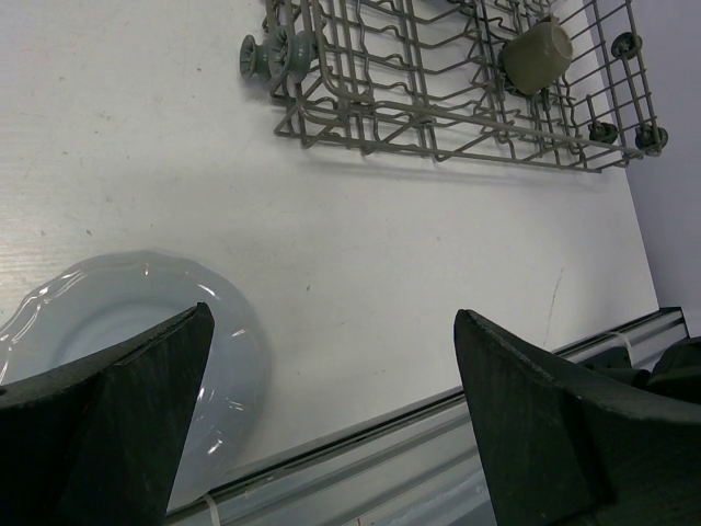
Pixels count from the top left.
Q: How much is the distance from the spot at pixel (343, 27) to the spot at pixel (162, 456)?
A: 39cm
B: 125cm
C: 70cm
D: 226cm
A: A
Q: What depth does the camera see the spot at pixel (37, 279) at?
A: 15cm
B: 24cm
A: B
Q: farther from camera: the spot at pixel (343, 27) or the spot at pixel (138, 58)?
A: the spot at pixel (343, 27)
B: the spot at pixel (138, 58)
A: A
Q: From the camera, how far is the spot at pixel (216, 346)?
A: 16cm
B: 28cm
C: 9cm
D: 50cm
A: B
